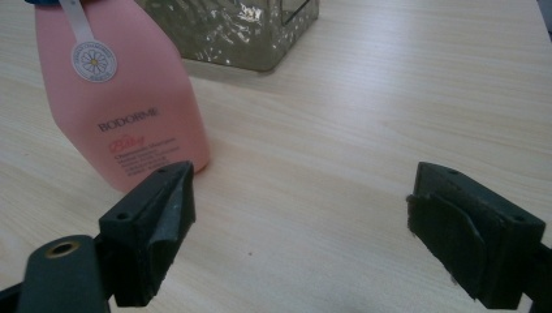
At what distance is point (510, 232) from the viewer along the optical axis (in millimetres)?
62

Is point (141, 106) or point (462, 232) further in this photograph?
point (141, 106)

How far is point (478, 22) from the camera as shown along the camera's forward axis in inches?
12.44

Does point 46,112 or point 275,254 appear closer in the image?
point 275,254

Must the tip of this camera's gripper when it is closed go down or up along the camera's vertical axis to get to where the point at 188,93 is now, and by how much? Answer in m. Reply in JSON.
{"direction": "up", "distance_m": 0.041}

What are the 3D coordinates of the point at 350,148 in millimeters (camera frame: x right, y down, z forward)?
(54, -6, 204)

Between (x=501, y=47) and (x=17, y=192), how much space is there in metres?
0.435

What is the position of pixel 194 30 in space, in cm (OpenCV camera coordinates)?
(-7.6, -11.8, 26.6)

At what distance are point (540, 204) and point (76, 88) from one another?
25.6cm

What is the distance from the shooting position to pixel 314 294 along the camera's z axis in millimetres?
140

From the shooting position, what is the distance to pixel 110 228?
0.063m

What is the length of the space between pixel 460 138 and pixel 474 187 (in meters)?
0.151

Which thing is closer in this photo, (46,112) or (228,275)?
(228,275)

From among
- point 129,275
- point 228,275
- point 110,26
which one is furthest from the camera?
point 228,275

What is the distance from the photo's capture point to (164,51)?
14.2 centimetres

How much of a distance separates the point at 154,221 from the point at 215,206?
4.30 inches

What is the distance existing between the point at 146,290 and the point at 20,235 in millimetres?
167

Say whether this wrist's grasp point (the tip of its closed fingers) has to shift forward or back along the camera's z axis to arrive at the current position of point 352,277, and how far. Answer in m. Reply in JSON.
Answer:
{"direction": "forward", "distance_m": 0.032}

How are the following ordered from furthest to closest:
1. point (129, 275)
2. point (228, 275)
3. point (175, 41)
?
point (175, 41), point (228, 275), point (129, 275)

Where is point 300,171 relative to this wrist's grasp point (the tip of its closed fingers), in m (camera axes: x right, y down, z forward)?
(0.008, 0.004, 0.080)

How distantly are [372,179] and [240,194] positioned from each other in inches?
3.42

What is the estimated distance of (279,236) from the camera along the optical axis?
0.162 m

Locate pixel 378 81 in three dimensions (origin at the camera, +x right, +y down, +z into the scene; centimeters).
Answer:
(9.3, -6.7, 25.5)

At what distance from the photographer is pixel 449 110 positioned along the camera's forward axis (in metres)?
0.223

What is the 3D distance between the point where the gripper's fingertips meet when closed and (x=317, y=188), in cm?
7.4

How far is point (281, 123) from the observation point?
8.92 inches

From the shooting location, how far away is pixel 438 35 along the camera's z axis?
0.303 meters
